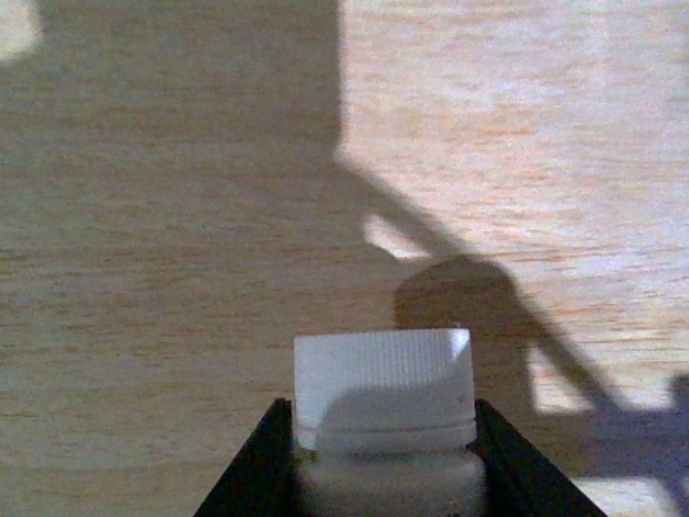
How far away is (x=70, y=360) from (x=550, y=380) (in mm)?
97

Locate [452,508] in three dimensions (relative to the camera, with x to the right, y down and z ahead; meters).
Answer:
(0.014, 0.032, 0.077)

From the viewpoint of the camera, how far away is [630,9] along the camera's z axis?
0.128 metres

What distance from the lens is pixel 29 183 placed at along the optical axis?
12.0cm

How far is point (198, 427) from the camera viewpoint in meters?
0.117

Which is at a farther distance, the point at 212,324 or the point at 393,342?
the point at 212,324

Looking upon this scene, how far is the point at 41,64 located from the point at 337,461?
0.099 metres

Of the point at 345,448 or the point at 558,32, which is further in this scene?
the point at 558,32

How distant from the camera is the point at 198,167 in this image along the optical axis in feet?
0.400

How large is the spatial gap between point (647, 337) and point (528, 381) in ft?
0.087

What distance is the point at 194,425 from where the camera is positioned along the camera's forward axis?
0.384 feet

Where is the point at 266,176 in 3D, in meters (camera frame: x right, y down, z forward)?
(-0.016, -0.017, 0.122)

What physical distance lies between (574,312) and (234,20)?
9.1cm

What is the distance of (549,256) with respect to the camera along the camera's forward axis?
12.3 cm

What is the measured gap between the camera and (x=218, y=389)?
0.387 feet

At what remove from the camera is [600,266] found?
12.4 cm

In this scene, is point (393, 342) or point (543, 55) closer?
point (393, 342)

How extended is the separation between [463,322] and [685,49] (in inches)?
2.89

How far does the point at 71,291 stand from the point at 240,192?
0.039 metres

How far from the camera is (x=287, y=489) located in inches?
3.18

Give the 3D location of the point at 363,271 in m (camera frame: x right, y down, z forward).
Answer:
(0.004, 0.003, 0.121)
